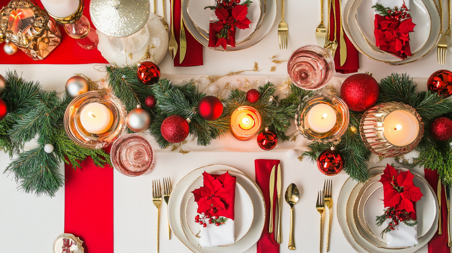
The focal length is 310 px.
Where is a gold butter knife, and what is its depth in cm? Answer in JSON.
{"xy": [271, 198], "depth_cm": 87.4}
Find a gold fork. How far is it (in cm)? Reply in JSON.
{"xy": [328, 205], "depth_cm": 88.3}
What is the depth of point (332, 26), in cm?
88.5
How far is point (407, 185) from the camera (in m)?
0.810
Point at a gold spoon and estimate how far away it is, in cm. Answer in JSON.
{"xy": [292, 201], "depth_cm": 87.5}
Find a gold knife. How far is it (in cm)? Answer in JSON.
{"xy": [280, 204], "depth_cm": 87.6}
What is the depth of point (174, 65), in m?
0.872
